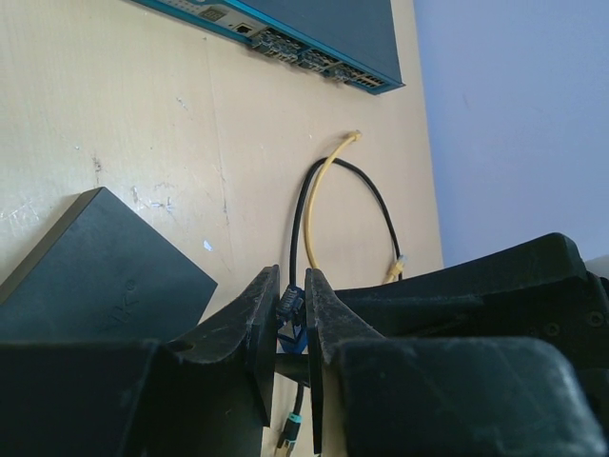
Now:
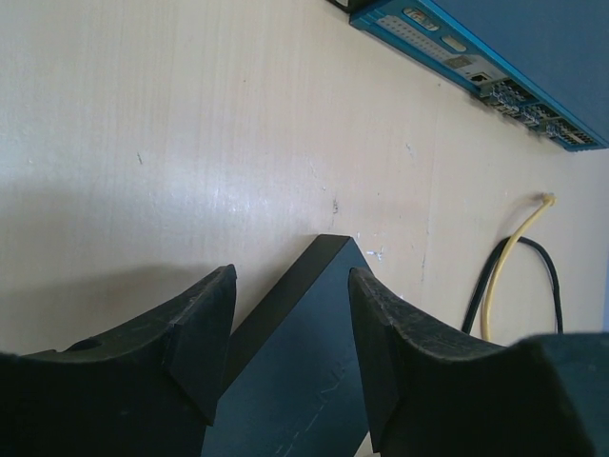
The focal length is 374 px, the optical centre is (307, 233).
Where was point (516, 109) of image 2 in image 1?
[294, 57]
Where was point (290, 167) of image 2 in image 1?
[23, 129]
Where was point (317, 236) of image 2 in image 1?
[79, 195]
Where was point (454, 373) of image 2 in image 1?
on the gripper
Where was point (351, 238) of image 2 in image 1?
[104, 188]
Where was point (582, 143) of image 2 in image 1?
[379, 85]
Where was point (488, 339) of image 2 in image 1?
[317, 267]
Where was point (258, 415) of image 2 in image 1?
hidden
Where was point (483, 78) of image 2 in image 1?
[248, 29]
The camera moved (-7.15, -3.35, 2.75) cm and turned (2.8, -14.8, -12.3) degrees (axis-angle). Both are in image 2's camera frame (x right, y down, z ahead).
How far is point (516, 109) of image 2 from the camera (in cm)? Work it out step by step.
In image 1: (294, 57)
Lens distortion: small
Without the rotation = (294, 57) rotated by (-2.8, 14.8, 12.3) degrees = (428, 84)
Shift in x = 428 - 516 = -88 px
Pixels from centre = 428 - 307 = 121 px
Depth = (focal length · move right - pixels from centre · move ahead) / shift = (374 · (-7.15) - 121 · 2.75) / (-88) = (-2674.1 - 332.75) / (-88) = -3006.85 / (-88) = 34.2 cm
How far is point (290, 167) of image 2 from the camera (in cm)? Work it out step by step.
In image 1: (23, 129)
Lens distortion: small
Without the rotation = (23, 129) rotated by (-2.8, 14.8, 12.3) degrees = (176, 121)
Shift in x = 176 - 290 = -114 px
Pixels from centre = 176 - 307 = -131 px
Depth = (focal length · move right - pixels from centre · move ahead) / shift = (374 · (-7.15) - (-131) · 2.75) / (-114) = (-2674.1 - (-360.25)) / (-114) = -2313.85 / (-114) = 20.3 cm
